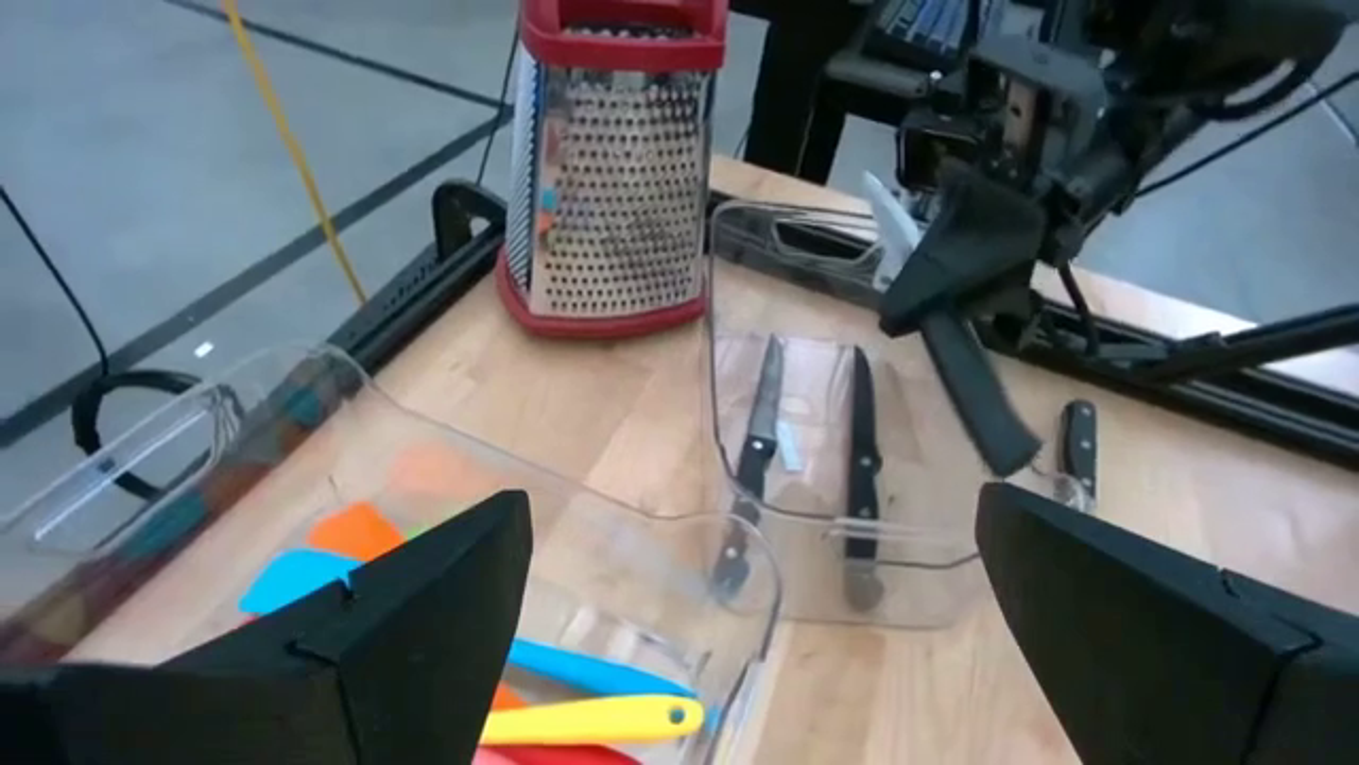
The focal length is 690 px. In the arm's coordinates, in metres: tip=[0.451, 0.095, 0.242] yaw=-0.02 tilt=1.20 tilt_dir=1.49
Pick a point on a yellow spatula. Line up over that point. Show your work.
Yellow spatula: at (621, 719)
Spot straight below the gripper: below the image
Gap right in the image: about -0.006 m
Gap up in the image: about 0.048 m
Image right, in the arm's axes = (cos(yaw), sin(yaw)) = (cos(-0.02), sin(-0.02)) = (1.000, -0.020)
Image up, in the arm's axes = (-sin(yaw), cos(yaw)) = (0.020, 1.000)
Move = gap right * image right + gap up * image up = -0.006 * (1.000, -0.020) + 0.048 * (0.020, 1.000) = (-0.005, 0.048) m
Goal = tip + move = (0.451, 0.095) + (-0.005, 0.048) = (0.446, 0.143) m
Distance to move = sqrt((-0.005)^2 + 0.048^2) = 0.048 m
Already lined up (within 0.02 m)? 0.048 >= 0.02, so no
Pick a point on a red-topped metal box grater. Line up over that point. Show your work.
Red-topped metal box grater: at (621, 56)
Spot straight below the gripper: below the image
Gap right in the image: about -0.040 m
Gap up in the image: about 0.328 m
Image right, in the arm's axes = (cos(yaw), sin(yaw)) = (cos(-0.02), sin(-0.02)) = (1.000, -0.020)
Image up, in the arm's axes = (-sin(yaw), cos(yaw)) = (0.020, 1.000)
Move = gap right * image right + gap up * image up = -0.040 * (1.000, -0.020) + 0.328 * (0.020, 1.000) = (-0.033, 0.329) m
Goal = tip + move = (0.451, 0.095) + (-0.033, 0.329) = (0.418, 0.424) m
Distance to move = sqrt((-0.033)^2 + 0.329^2) = 0.331 m
Already lined up (within 0.02 m)? 0.331 >= 0.02, so no
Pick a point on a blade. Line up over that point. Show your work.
Blade: at (771, 370)
Spot straight below the gripper: below the image
Gap right in the image: about 0.087 m
Gap up in the image: about 0.311 m
Image right, in the arm's axes = (cos(yaw), sin(yaw)) = (cos(-0.02), sin(-0.02)) = (1.000, -0.020)
Image up, in the arm's axes = (-sin(yaw), cos(yaw)) = (0.020, 1.000)
Move = gap right * image right + gap up * image up = 0.087 * (1.000, -0.020) + 0.311 * (0.020, 1.000) = (0.093, 0.309) m
Goal = tip + move = (0.451, 0.095) + (0.093, 0.309) = (0.544, 0.404) m
Distance to move = sqrt(0.093^2 + 0.309^2) = 0.323 m
Already lined up (within 0.02 m)? 0.323 >= 0.02, so no
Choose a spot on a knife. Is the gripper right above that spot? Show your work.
Knife: at (761, 438)
Spot straight below the gripper: below the image
Gap right in the image: about 0.073 m
Gap up in the image: about 0.242 m
Image right, in the arm's axes = (cos(yaw), sin(yaw)) = (cos(-0.02), sin(-0.02)) = (1.000, -0.020)
Image up, in the arm's axes = (-sin(yaw), cos(yaw)) = (0.020, 1.000)
Move = gap right * image right + gap up * image up = 0.073 * (1.000, -0.020) + 0.242 * (0.020, 1.000) = (0.078, 0.241) m
Goal = tip + move = (0.451, 0.095) + (0.078, 0.241) = (0.529, 0.336) m
Distance to move = sqrt(0.078^2 + 0.241^2) = 0.253 m
Lined up (within 0.02 m)? 0.253 >= 0.02, so no
